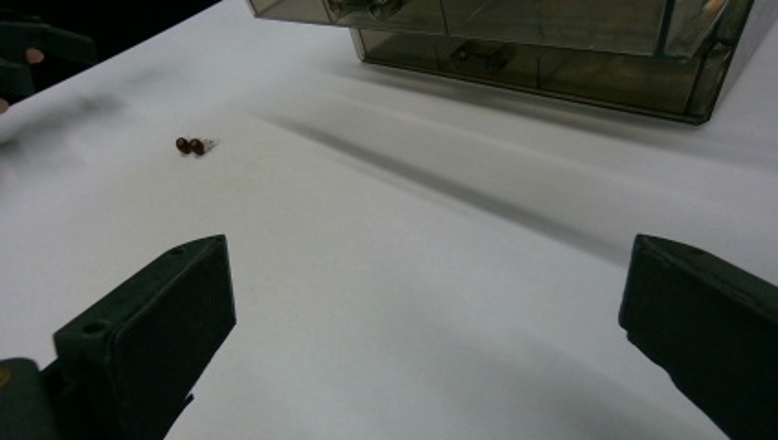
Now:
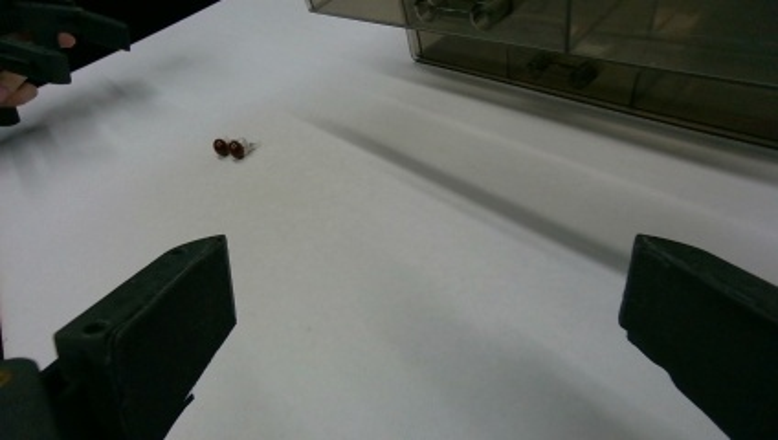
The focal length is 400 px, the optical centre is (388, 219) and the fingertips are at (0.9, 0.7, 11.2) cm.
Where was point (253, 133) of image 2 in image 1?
[213, 132]
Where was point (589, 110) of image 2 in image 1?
[506, 94]
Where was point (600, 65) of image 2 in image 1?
[509, 53]
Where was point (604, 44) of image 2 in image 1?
[490, 27]
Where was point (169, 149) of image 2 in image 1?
[136, 152]
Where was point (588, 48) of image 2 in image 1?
[472, 31]
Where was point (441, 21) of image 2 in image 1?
[349, 15]
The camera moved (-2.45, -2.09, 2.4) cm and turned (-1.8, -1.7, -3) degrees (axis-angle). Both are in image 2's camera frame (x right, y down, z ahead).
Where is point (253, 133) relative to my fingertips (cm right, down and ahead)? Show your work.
Match in image 1: (213, 132)
Lens distortion: small
With the camera's turn undone = (213, 132) rotated by (1.8, 1.7, 3) degrees = (231, 111)
Parallax in x = 231 - 253 = -22 px
Pixels from centre = 231 - 388 = -157 px
Depth = (focal length × move right - pixels from centre × move ahead) / parallax = (400 × (-2.45) - (-157) × 2.4) / (-22) = (-980 - (-376.8)) / (-22) = -603.2 / (-22) = 27.4 cm
Right of the camera = (x - centre x) × depth / focal length = (253 - 388) × 27.4 / 400 = -9.2 cm
Down from the camera = (y - centre y) × depth / focal length = (133 - 219) × 27.4 / 400 = -5.9 cm
Offset = (right, down, depth) - fingertips = (-9.2, -5.9, 27.4) - (0.9, 0.7, 11.2) = (-10.1, -6.6, 16.2) cm
If I closed now, would that point be between the fingertips? no
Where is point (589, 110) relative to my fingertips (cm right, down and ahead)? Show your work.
Match in image 1: (506, 94)
Lens distortion: small
With the camera's turn undone = (506, 94) rotated by (1.8, 1.7, 3) degrees = (527, 86)
Parallax in x = 527 - 589 = -62 px
Pixels from centre = 527 - 388 = 139 px
Depth = (focal length × move right - pixels from centre × move ahead) / parallax = (400 × (-2.45) - 139 × 2.4) / (-62) = (-980 - 333.6) / (-62) = -1313.6 / (-62) = 21.2 cm
Right of the camera = (x - centre x) × depth / focal length = (589 - 388) × 21.2 / 400 = 10.7 cm
Down from the camera = (y - centre y) × depth / focal length = (110 - 219) × 21.2 / 400 = -5.8 cm
Offset = (right, down, depth) - fingertips = (10.7, -5.8, 21.2) - (0.9, 0.7, 11.2) = (9.8, -6.5, 10.0) cm
If I closed now, would that point be between the fingertips? no
